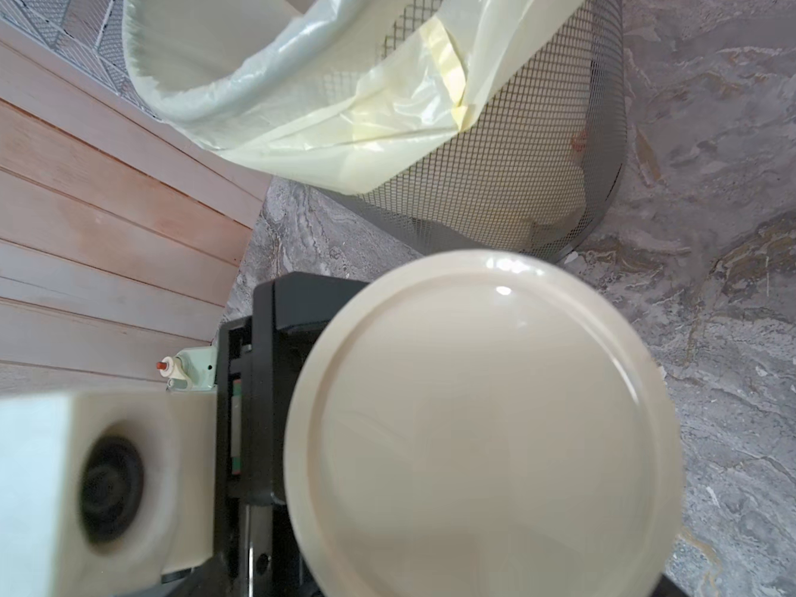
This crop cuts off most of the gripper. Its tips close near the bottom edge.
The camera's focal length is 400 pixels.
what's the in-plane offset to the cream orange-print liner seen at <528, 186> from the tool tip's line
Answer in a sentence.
You point straight at the cream orange-print liner seen at <528, 186> after moving 6.8 centimetres right and 6.1 centimetres up.

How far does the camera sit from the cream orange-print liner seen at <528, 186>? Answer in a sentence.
By my estimate, the cream orange-print liner seen at <528, 186> is 28.1 centimetres from the camera.

